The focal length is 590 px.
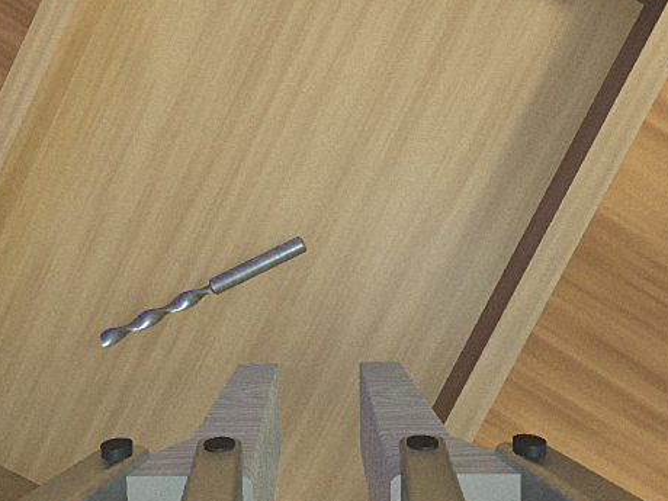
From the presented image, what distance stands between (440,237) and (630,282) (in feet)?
0.167

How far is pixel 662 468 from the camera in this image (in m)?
0.163

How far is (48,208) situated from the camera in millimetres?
151

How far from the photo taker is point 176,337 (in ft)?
0.506

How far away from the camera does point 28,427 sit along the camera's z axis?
15.5 cm

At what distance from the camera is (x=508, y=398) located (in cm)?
16.0

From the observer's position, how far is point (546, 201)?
0.150 m

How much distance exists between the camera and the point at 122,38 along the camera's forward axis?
0.149 meters

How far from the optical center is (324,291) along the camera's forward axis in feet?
0.507

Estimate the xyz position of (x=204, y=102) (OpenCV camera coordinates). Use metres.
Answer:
(-0.034, -0.038, 0.151)

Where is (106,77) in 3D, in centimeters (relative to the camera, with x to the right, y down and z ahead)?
(-5.9, -4.5, 15.0)

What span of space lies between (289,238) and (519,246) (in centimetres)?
5.8

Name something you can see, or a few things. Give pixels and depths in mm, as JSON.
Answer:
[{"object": "tray", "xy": [251, 135], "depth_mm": 151}]
